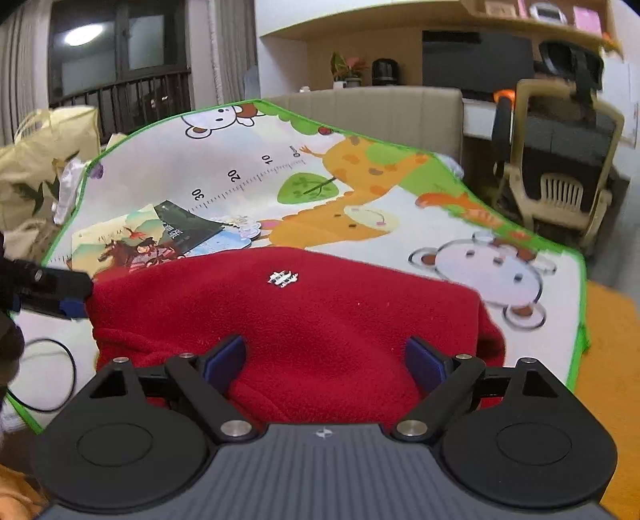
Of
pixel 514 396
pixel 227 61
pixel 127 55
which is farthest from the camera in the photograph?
pixel 227 61

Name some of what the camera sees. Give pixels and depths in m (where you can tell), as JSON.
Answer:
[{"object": "red fleece", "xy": [288, 316]}, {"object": "mat", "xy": [359, 192], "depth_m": 0.718}]

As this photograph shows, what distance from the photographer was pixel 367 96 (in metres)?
1.402

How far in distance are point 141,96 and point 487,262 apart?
9.387 feet

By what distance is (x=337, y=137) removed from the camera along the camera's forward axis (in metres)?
0.846

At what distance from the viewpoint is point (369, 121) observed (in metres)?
1.456

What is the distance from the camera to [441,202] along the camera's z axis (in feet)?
2.270

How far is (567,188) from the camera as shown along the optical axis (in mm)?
801

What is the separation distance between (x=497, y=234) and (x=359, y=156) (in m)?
0.468

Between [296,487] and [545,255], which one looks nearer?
[296,487]

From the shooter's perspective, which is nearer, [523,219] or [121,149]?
[121,149]

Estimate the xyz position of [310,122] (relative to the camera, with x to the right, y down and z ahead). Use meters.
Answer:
(-0.044, -0.466, 0.853)

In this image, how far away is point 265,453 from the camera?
5.0 cm

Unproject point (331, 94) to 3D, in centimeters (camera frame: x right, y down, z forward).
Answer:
(4.1, -103.5, 153.1)

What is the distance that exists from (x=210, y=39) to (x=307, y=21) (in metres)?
1.311

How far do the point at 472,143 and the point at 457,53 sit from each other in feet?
2.110

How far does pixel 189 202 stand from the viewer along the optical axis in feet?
2.043

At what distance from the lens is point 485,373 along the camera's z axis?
81 millimetres
